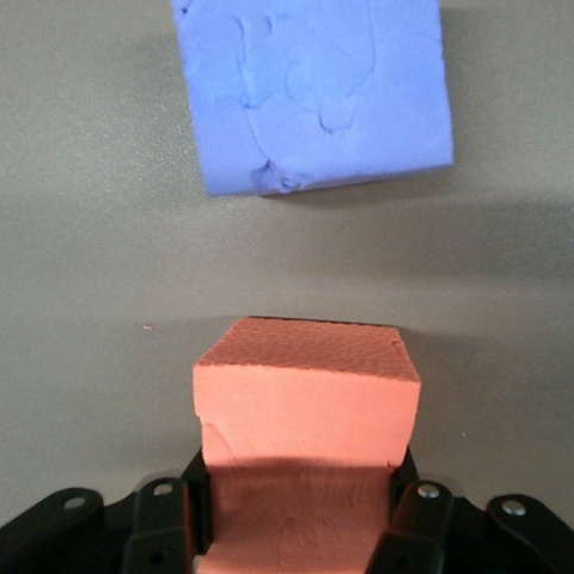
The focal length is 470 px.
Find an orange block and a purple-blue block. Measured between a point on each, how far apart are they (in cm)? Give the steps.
Orange block: pixel (307, 403), depth ≈ 12.4 cm
Purple-blue block: pixel (313, 92), depth ≈ 10.8 cm
Offset in the image plane ≈ 7.7 cm
Depth offset = 12.4 - 10.8 = 1.6 cm
Straight-line distance = √(offset in the image plane² + depth offset²) = √(7.7² + 1.6²) = 7.9 cm
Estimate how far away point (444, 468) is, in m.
0.192
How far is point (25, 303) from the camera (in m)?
0.183
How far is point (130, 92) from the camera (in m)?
0.165
